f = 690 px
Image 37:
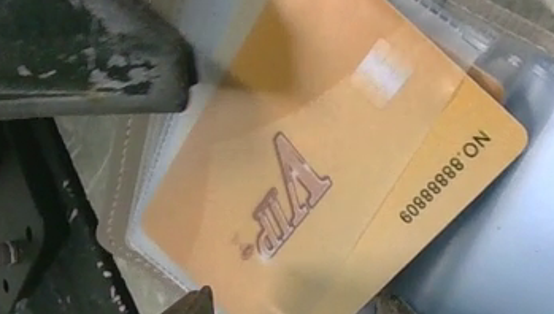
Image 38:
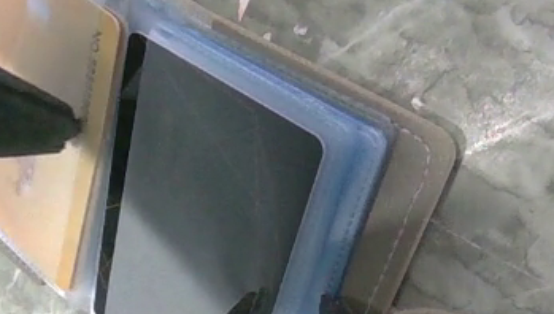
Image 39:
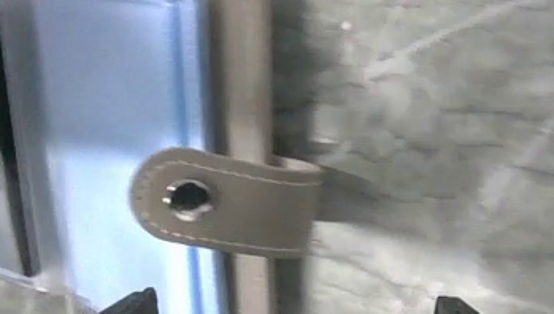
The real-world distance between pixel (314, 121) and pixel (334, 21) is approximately 1 inch.
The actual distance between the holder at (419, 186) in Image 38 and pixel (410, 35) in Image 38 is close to 1 inch.
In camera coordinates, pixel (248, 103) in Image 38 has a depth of 6 inches.
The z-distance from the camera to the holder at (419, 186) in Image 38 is 5 inches.
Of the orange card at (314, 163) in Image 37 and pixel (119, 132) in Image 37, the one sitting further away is pixel (119, 132) in Image 37.
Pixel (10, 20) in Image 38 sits 7 inches from the camera.
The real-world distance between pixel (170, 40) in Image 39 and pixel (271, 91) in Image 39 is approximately 1 inch.
